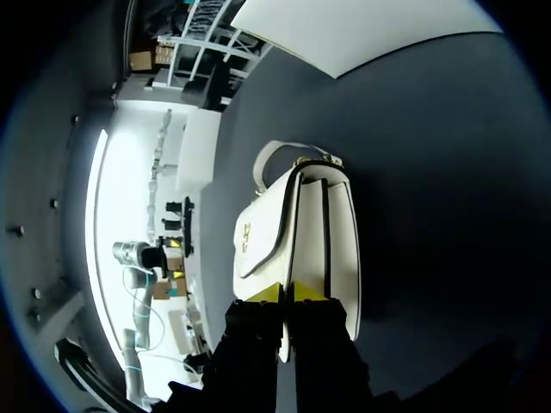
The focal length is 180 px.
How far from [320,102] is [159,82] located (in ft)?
12.210

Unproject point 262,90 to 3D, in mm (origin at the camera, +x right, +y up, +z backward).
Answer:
(-55, 292, -361)

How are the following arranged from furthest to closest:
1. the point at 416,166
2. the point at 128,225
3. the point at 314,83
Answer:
the point at 128,225
the point at 314,83
the point at 416,166

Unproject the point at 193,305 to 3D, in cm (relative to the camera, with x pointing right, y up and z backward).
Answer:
(-149.9, -149.7, -243.3)

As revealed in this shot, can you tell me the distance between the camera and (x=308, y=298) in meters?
0.091

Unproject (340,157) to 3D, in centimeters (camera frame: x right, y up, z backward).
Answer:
(5.9, 6.0, -18.1)

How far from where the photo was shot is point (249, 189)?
1.202ft

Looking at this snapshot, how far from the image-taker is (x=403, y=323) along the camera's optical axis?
10.9 centimetres

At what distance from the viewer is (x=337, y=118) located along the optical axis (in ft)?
0.605

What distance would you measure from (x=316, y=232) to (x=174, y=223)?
2.211 metres

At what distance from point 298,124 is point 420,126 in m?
0.175

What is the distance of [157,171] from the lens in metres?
1.795

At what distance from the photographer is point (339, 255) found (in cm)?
13.5

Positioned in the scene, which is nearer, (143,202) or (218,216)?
(218,216)

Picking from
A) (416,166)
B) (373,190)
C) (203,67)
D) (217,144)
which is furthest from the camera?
(203,67)

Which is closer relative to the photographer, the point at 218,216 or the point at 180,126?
the point at 218,216

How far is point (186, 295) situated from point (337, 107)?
310.0 cm

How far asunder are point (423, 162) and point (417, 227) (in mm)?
52

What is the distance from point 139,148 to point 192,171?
2.855m

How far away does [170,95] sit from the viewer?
236.3 centimetres

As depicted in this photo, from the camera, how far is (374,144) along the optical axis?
14.8cm

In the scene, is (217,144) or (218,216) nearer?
(218,216)

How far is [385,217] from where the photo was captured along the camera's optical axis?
5.47 inches
